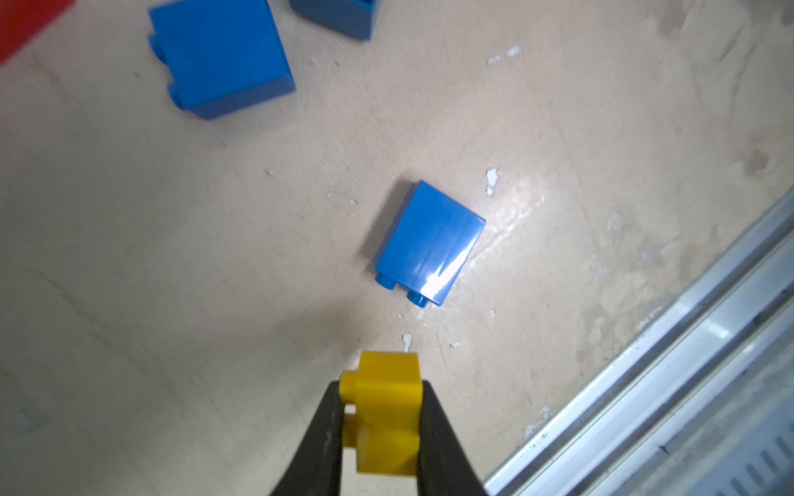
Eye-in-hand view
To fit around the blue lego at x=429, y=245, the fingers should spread 33 millimetres.
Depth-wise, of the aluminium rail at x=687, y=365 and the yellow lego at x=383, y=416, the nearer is the yellow lego.
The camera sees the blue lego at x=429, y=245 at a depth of 112 millimetres.
